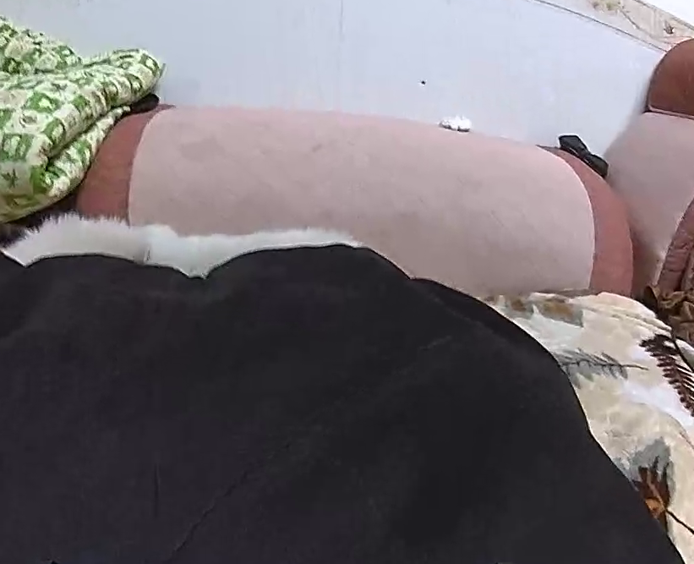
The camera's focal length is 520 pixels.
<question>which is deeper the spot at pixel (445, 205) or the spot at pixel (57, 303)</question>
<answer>My answer is the spot at pixel (445, 205).</answer>
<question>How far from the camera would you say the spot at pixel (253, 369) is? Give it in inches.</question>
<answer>Estimated at 8.0 inches.</answer>
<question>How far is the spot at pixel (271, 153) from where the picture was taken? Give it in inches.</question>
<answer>Depth: 25.5 inches.</answer>
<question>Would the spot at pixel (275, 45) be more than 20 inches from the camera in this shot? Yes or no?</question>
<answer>yes</answer>
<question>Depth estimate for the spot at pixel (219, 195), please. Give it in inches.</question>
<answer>The camera is 24.5 inches from the spot at pixel (219, 195).</answer>
